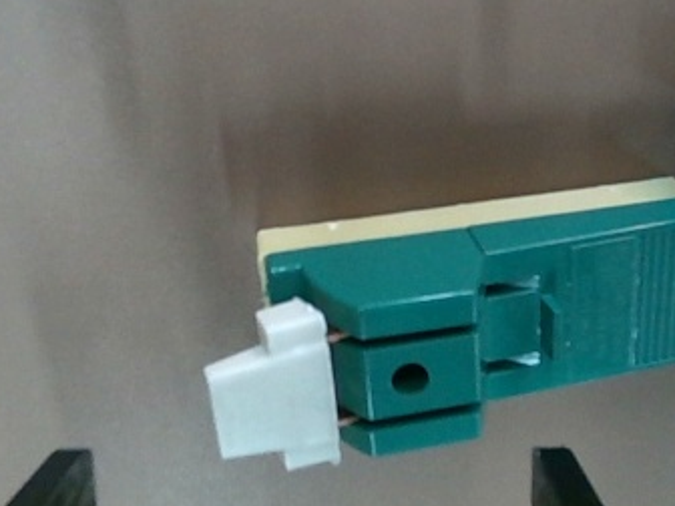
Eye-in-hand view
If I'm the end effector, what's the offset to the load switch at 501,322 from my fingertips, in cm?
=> 4.5 centimeters right, 2.5 centimeters up and 2.9 centimeters forward
